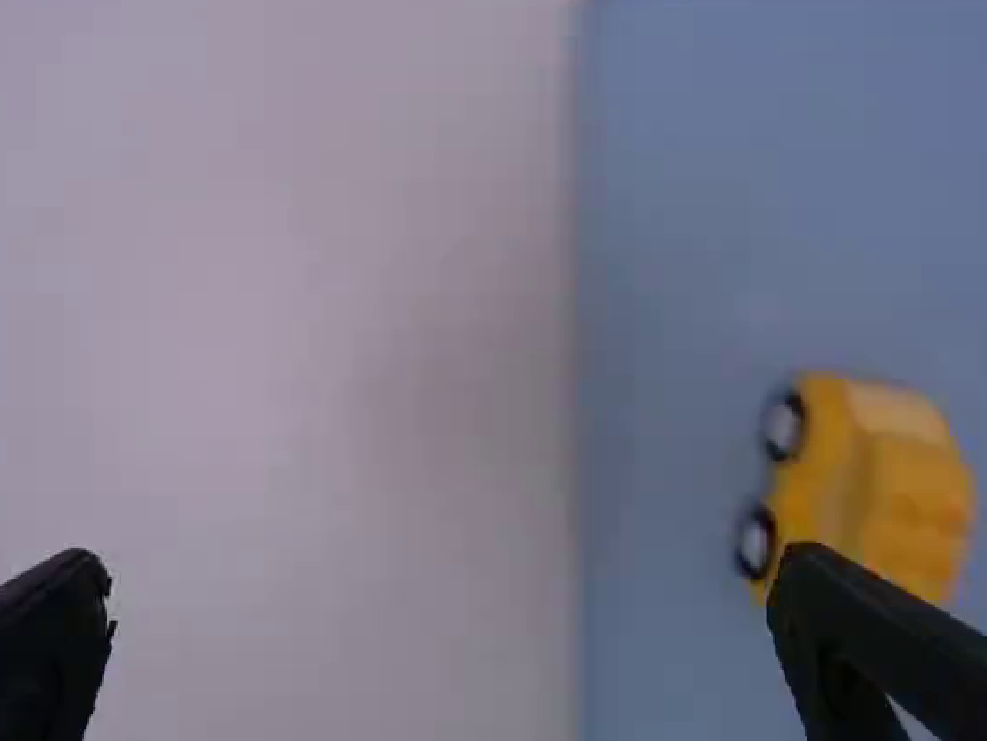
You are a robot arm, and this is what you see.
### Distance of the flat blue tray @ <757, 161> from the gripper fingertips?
26.8 centimeters.

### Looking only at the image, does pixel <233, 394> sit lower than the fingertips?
No.

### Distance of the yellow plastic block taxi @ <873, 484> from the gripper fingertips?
22.1 centimeters.

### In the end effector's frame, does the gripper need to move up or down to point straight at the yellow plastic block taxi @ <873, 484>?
Down.

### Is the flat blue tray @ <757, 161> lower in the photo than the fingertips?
No.

